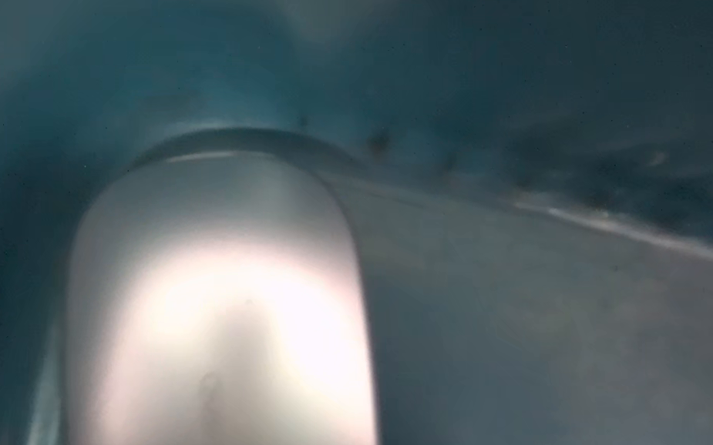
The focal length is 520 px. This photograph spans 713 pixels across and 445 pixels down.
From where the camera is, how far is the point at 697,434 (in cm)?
12.7

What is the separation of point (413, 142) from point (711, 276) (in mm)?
71

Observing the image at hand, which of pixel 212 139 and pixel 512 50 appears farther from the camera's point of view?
pixel 212 139

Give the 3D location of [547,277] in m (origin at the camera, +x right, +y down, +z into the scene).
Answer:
(0.039, 0.011, 0.121)

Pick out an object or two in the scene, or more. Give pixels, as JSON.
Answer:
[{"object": "silver mouse", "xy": [213, 354]}]

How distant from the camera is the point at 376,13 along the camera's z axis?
0.070 meters

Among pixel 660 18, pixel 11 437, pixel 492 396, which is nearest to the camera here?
pixel 660 18

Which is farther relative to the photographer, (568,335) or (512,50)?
(568,335)

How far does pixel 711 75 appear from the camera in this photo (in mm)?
72

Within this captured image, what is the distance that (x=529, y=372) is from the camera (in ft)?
0.393

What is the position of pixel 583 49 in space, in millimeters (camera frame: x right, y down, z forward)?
(26, -19, 72)

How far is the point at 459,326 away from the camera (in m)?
0.117

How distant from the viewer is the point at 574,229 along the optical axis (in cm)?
12.3

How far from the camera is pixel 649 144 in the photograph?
0.311 ft

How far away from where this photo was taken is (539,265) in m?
0.121

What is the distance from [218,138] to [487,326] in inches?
2.67
